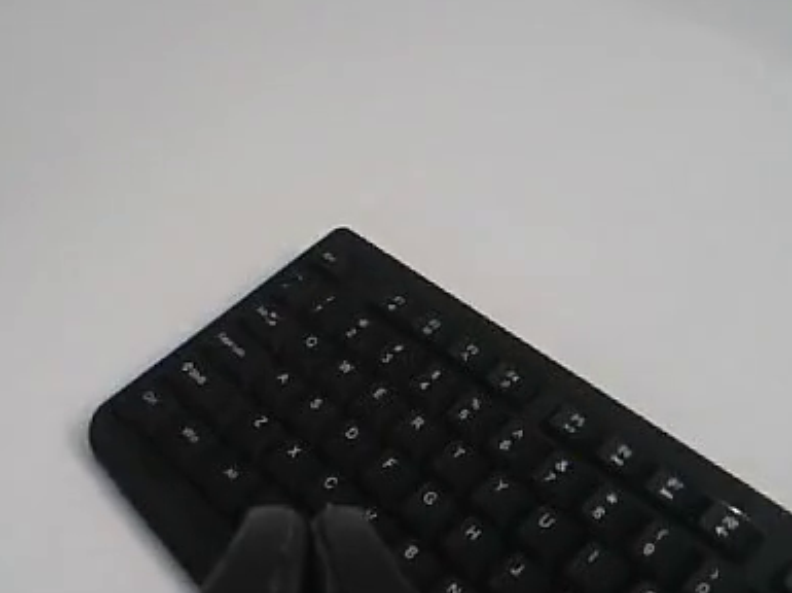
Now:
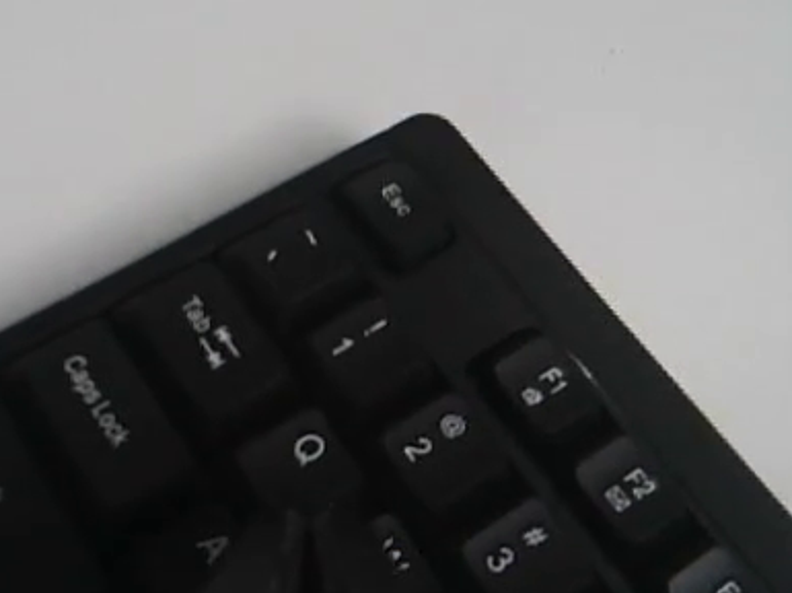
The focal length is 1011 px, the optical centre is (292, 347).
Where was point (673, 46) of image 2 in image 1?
[455, 185]
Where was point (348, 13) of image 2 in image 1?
[307, 207]
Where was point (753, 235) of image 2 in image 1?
[500, 247]
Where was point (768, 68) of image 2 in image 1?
[500, 183]
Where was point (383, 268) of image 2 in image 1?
[330, 281]
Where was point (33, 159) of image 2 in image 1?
[188, 289]
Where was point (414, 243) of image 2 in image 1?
[340, 270]
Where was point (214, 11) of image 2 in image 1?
[250, 220]
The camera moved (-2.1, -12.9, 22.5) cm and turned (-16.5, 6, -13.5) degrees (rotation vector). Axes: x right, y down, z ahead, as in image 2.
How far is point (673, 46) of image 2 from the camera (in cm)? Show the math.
In image 1: (455, 185)
Lens distortion: small
Without the rotation = (455, 185) rotated by (16.5, -6, 13.5) degrees = (429, -95)
Shift in x = 429 - 673 = -244 px
Pixels from centre = 429 - 292 = 137 px
Depth = (focal length * move right - pixels from centre * move ahead) / shift = (1011 * (-2.1) - 137 * 22.5) / (-244) = (-2123.1 - 3082.5) / (-244) = -5205.6 / (-244) = 21.3 cm
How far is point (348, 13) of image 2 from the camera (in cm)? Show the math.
In image 1: (307, 207)
Lens distortion: small
Without the rotation = (307, 207) rotated by (16.5, -6, 13.5) degrees = (270, -114)
Shift in y = -114 - 13 = -127 px
Pixels from centre = -114 - 347 = -461 px
Depth = (focal length * move down - pixels from centre * move ahead) / shift = (1011 * (-12.9) - (-461) * 22.5) / (-127) = (-13041.9 - (-10372.5)) / (-127) = -2669.4 / (-127) = 21.0 cm
